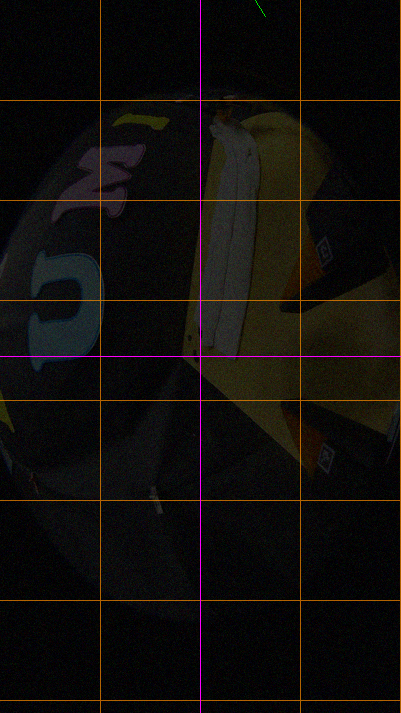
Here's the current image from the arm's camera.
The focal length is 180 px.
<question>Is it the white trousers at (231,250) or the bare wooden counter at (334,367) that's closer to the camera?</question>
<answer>bare wooden counter</answer>
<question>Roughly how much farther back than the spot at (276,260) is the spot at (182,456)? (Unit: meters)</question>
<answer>0.310</answer>
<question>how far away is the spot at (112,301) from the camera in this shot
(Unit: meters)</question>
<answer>0.416</answer>
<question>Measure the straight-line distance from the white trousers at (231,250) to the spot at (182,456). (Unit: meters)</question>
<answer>0.701</answer>
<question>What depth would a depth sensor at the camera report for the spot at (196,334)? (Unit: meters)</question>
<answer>0.606</answer>
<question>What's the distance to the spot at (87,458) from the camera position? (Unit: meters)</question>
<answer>0.422</answer>
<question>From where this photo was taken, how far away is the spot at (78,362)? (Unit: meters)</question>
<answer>0.384</answer>
